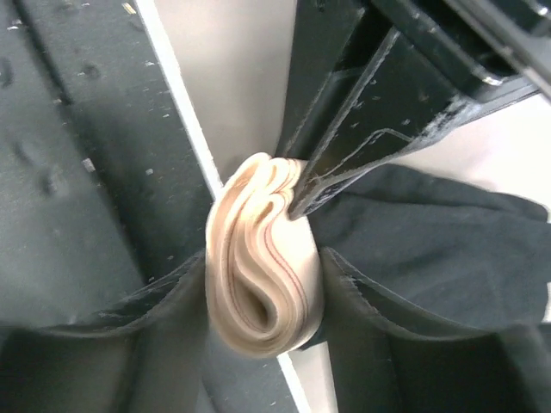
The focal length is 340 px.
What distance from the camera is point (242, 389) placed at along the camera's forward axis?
16.3cm

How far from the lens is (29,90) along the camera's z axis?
0.102 m

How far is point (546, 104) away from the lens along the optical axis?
0.250 meters

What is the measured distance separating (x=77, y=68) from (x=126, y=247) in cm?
6.5

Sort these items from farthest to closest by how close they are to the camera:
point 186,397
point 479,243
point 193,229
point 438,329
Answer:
point 479,243 > point 193,229 > point 186,397 > point 438,329

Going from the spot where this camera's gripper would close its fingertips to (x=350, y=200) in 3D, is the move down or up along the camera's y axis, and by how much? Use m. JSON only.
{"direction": "up", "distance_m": 0.025}

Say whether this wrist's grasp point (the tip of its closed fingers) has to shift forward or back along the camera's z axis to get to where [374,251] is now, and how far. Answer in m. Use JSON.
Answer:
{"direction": "forward", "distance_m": 0.035}

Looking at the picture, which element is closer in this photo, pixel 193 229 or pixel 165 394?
pixel 165 394

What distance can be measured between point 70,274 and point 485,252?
250mm

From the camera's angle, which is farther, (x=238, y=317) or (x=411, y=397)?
(x=238, y=317)

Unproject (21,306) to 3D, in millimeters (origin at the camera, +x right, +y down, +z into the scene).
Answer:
(-81, 31, 107)

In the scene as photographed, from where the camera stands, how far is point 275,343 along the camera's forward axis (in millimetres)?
113

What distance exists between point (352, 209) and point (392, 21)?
11.4 centimetres

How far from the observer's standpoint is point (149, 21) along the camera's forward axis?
0.122 meters

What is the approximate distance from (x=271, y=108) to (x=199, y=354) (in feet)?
0.323

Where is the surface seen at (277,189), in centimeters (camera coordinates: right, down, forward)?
(0.1, -0.7, 11.5)

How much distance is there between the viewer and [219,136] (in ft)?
0.437

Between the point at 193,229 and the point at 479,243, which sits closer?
the point at 193,229

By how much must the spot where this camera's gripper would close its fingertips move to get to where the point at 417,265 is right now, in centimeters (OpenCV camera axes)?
(8.9, 1.4, 5.4)

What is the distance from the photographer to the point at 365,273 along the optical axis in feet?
0.601

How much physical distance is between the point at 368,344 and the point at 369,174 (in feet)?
0.400

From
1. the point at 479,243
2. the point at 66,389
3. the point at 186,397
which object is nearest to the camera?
the point at 66,389

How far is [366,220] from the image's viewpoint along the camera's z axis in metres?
0.178

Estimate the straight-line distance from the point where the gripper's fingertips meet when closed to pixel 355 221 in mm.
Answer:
53

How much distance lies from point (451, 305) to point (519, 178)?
0.109m

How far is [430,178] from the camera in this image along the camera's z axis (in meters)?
0.197

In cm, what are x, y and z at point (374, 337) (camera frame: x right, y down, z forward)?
(1.8, 2.4, 6.2)
